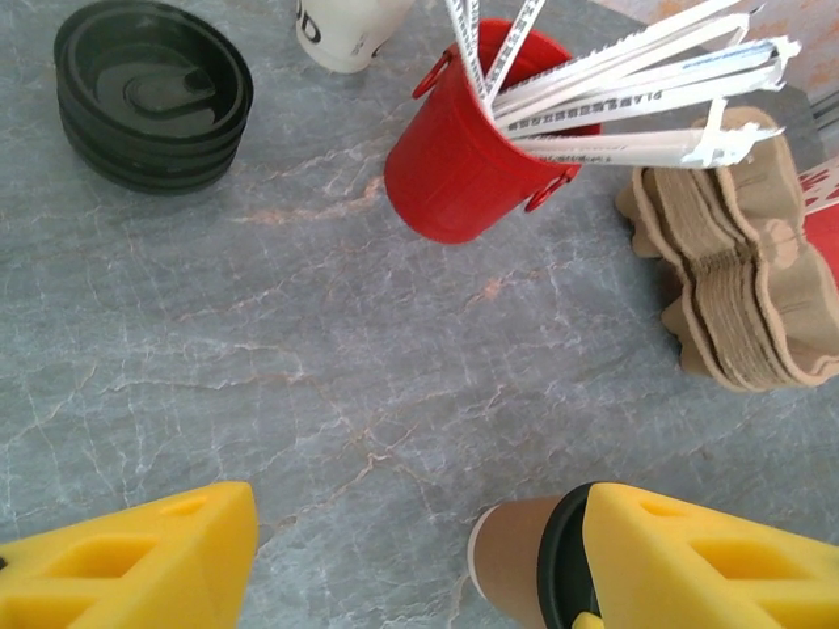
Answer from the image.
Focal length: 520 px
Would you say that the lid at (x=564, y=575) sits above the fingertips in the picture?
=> nope
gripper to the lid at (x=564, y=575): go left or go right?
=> right
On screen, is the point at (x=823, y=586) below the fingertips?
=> yep
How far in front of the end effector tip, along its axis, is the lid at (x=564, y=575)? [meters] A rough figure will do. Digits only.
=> 0.09
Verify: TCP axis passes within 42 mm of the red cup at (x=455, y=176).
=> yep
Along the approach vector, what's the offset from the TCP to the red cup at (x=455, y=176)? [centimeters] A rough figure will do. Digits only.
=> 25
